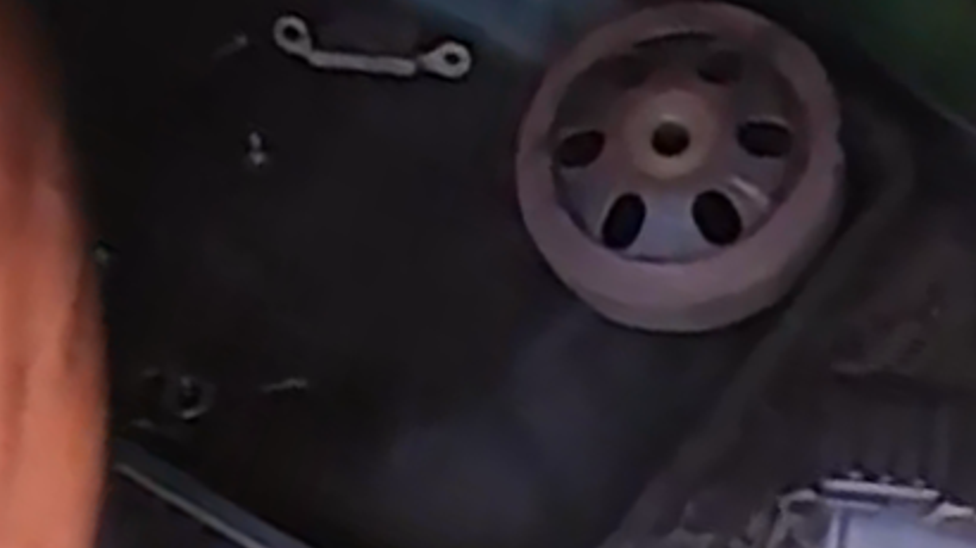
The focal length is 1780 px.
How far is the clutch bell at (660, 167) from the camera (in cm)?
63.8
